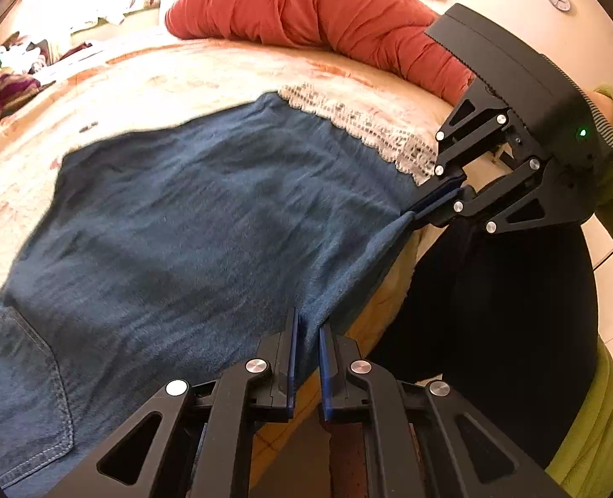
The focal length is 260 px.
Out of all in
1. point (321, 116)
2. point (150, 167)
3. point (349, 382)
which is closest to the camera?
point (349, 382)

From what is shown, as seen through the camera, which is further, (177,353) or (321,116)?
(321,116)

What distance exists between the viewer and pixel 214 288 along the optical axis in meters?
0.12

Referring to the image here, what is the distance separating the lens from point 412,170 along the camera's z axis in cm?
21.0

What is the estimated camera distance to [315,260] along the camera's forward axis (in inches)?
5.56

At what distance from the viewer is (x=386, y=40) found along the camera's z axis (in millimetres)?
495

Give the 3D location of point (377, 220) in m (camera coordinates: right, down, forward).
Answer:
(0.048, -0.020, 0.171)

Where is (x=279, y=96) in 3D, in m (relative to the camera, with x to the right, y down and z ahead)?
(-0.029, -0.165, 0.242)

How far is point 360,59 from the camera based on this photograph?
58.3 centimetres

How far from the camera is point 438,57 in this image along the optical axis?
0.44m

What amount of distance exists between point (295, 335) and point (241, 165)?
12.5 centimetres

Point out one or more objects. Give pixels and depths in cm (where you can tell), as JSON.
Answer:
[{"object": "bed cover", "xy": [163, 77], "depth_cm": 33.9}, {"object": "pants", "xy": [193, 228], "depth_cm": 13.3}, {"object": "bolster", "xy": [331, 23]}]

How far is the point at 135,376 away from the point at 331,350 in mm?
87

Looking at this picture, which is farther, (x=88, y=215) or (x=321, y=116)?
(x=321, y=116)

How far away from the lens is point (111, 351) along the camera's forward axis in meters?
0.09

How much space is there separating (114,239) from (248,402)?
0.12m

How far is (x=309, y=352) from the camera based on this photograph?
10.7 cm

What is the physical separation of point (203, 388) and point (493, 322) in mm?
177
